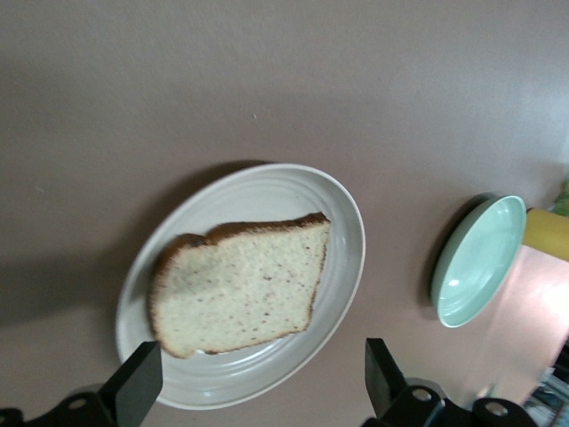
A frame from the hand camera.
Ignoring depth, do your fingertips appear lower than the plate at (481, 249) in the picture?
yes

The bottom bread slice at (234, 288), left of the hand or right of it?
left

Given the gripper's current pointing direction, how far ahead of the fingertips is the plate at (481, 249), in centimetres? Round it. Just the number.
33

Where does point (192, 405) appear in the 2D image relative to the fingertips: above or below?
below

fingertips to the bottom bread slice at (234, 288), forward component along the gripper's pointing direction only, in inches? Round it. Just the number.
3

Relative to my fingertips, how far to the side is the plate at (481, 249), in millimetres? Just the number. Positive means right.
292

